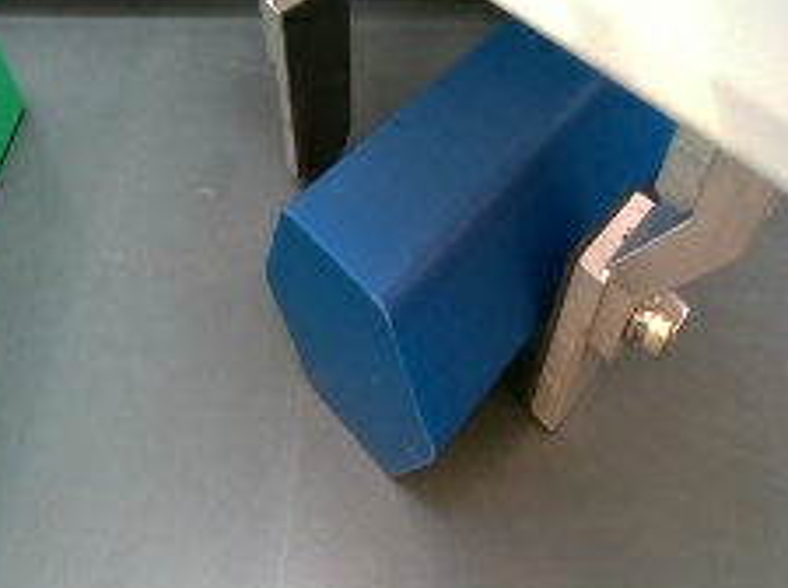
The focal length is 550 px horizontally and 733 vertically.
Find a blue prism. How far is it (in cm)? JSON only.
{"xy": [408, 278], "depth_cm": 9.2}
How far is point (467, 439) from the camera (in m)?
0.129
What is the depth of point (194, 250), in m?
0.159
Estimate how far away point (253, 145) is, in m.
0.181
